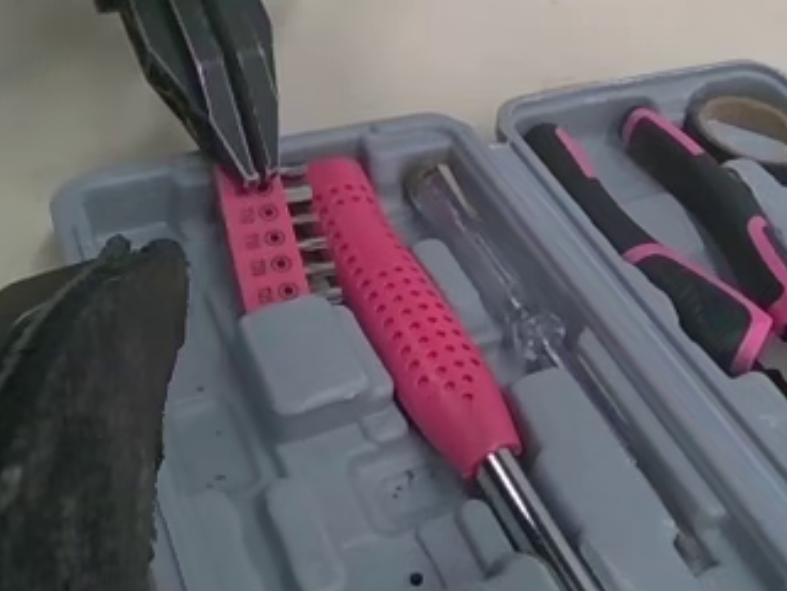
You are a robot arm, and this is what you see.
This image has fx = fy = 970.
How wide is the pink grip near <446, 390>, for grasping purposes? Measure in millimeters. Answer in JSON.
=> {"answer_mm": 20}
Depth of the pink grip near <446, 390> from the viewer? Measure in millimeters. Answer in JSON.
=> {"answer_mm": 212}
